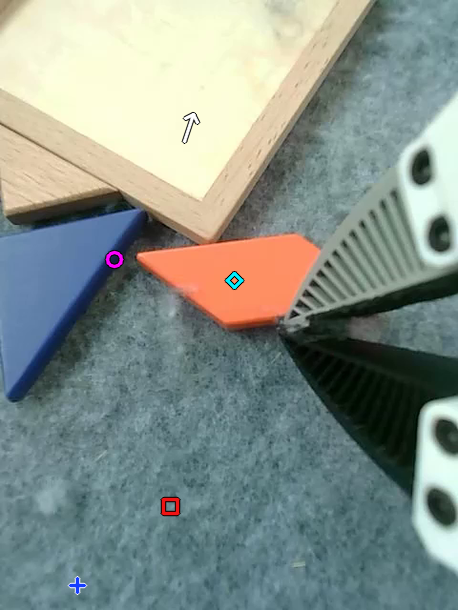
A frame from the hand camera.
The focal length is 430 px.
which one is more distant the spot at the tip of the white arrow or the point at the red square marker spot at the tip of the white arrow
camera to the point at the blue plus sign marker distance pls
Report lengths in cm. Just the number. 11
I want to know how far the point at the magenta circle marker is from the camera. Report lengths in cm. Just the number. 12
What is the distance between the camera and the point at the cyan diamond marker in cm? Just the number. 12
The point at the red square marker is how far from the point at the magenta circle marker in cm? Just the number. 7
